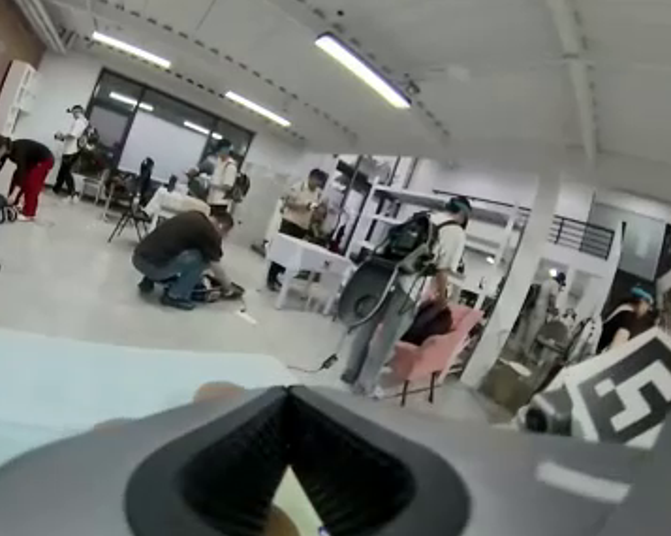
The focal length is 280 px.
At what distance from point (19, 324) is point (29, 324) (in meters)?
0.053

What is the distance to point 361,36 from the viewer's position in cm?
229.7

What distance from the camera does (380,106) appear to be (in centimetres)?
362.8

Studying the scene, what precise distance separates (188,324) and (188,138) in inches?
152.15

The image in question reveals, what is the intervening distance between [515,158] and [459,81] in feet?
4.488

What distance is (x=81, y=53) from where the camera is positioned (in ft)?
9.066

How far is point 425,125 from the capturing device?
11.562ft

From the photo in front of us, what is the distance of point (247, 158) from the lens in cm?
467.6

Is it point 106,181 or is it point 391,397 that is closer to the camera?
point 391,397

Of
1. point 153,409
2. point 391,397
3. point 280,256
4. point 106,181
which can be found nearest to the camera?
point 153,409

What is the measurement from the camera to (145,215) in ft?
8.965

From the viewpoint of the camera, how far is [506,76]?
85.02 inches

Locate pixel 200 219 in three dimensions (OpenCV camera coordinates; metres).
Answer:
(-1.010, -0.369, 1.941)

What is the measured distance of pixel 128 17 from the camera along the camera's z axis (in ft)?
7.397

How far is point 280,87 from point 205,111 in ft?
4.744

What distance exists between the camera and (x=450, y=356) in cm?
235.9

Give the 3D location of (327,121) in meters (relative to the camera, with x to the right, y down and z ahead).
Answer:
(-0.066, -2.604, 4.692)

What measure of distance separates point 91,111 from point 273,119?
10.673ft

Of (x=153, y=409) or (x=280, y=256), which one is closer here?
(x=153, y=409)

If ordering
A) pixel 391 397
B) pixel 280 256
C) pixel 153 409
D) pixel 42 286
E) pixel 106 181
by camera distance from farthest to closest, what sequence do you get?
1. pixel 106 181
2. pixel 280 256
3. pixel 391 397
4. pixel 42 286
5. pixel 153 409

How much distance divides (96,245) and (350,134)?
4.429 meters

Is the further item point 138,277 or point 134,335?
point 138,277

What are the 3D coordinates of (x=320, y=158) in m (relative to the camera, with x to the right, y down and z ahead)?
(-0.240, -2.045, 5.093)
